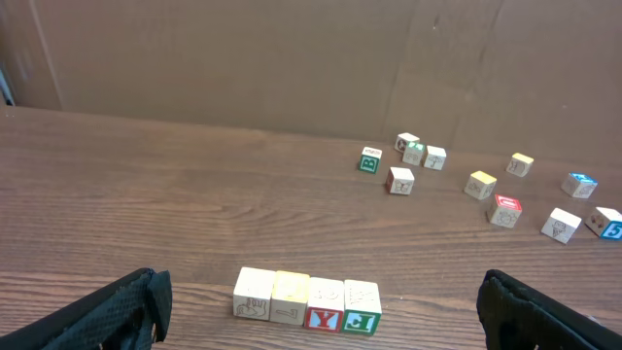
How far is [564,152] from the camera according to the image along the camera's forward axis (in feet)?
2.134

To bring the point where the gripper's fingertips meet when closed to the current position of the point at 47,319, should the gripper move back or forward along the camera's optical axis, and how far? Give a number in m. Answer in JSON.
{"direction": "back", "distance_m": 0.029}

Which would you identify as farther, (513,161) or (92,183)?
(513,161)

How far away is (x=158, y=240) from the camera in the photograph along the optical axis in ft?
1.094

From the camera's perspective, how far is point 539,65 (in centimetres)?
56.2

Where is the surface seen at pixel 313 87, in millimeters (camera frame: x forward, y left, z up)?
(584, -2, 164)

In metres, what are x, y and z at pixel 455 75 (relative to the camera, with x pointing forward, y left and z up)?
(0.570, -0.260, 0.182)

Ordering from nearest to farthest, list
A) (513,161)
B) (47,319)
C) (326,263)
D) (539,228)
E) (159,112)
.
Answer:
(47,319) → (326,263) → (539,228) → (513,161) → (159,112)

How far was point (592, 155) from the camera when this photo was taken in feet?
2.148

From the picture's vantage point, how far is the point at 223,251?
0.330 m

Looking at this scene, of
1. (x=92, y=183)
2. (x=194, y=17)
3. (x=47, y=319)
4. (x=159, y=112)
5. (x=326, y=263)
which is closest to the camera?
(x=47, y=319)

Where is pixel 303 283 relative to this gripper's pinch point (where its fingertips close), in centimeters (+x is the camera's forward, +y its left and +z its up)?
(17.2, 0.6, -5.7)

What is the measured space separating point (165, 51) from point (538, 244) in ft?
2.161

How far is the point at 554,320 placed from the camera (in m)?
0.064

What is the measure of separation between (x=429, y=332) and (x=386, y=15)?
1.550ft

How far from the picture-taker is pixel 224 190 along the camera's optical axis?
0.428 meters

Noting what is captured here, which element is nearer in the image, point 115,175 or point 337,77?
point 115,175

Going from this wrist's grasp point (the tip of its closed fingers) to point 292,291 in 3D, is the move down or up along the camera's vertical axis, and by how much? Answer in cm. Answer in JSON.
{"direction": "down", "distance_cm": 6.1}

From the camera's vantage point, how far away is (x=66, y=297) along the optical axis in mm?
264

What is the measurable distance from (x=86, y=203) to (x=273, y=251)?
234 millimetres

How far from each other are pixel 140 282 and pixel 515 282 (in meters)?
0.101

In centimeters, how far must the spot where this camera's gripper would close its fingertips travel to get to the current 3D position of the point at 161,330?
4.9

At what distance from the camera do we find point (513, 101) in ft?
1.953

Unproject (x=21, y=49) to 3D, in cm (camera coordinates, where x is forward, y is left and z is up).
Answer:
(58.9, 54.6, 23.8)

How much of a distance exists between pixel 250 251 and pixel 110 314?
26.4 centimetres

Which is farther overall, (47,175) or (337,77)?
(337,77)

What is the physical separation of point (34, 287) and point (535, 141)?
805mm
